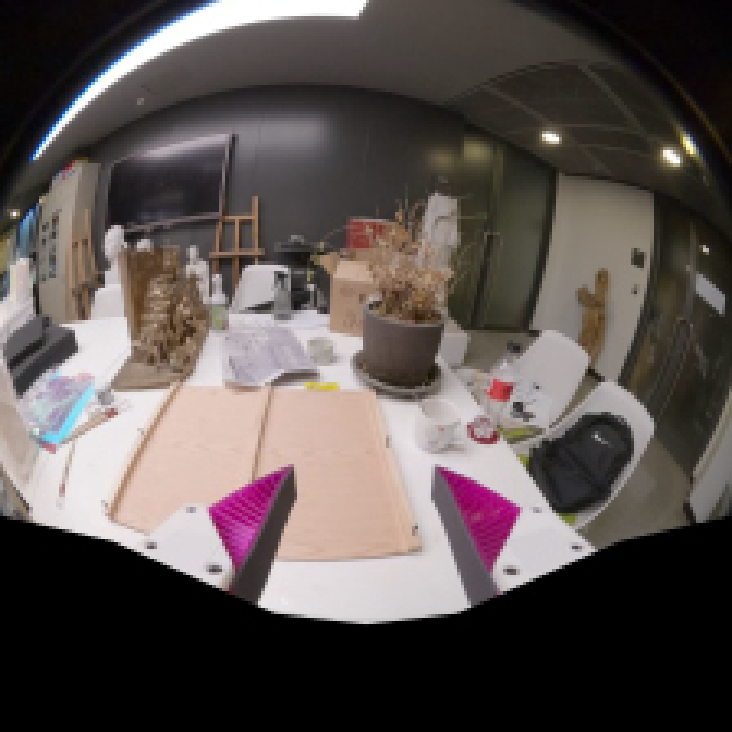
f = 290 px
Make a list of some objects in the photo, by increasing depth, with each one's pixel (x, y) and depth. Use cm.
1. wooden board: [207, 442]; 51.8 cm
2. white mug: [436, 423]; 54.1 cm
3. potted dried plant: [403, 325]; 67.6 cm
4. brown sculpture: [168, 321]; 72.9 cm
5. black backpack: [576, 468]; 75.6 cm
6. newspaper: [256, 354]; 86.0 cm
7. plastic bottle: [217, 305]; 93.2 cm
8. cardboard box: [351, 285]; 99.8 cm
9. plastic bottle: [282, 305]; 113.0 cm
10. white chair: [557, 364]; 125.1 cm
11. white chair: [256, 285]; 188.6 cm
12. wooden easel: [256, 253]; 226.5 cm
13. wooden figure sculpture: [593, 325]; 250.5 cm

